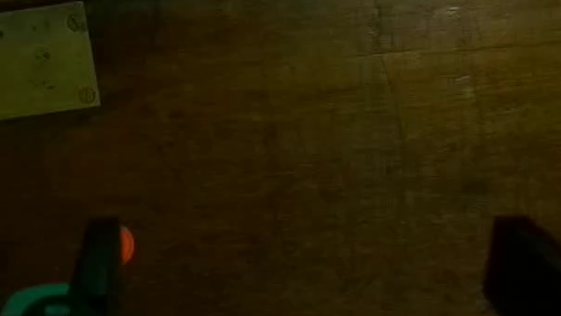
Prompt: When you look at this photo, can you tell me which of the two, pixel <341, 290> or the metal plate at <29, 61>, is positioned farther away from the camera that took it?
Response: pixel <341, 290>

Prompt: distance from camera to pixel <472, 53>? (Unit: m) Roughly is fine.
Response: 0.46 m

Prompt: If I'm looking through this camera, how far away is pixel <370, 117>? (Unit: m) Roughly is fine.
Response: 0.46 m

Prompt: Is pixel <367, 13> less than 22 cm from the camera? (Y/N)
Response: N

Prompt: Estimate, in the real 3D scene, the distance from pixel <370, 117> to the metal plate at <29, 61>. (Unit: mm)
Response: 222 mm

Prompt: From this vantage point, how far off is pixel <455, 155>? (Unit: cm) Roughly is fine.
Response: 48 cm

